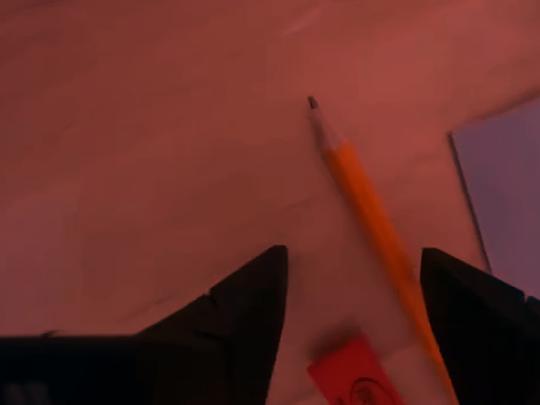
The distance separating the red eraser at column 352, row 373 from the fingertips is 3 cm.
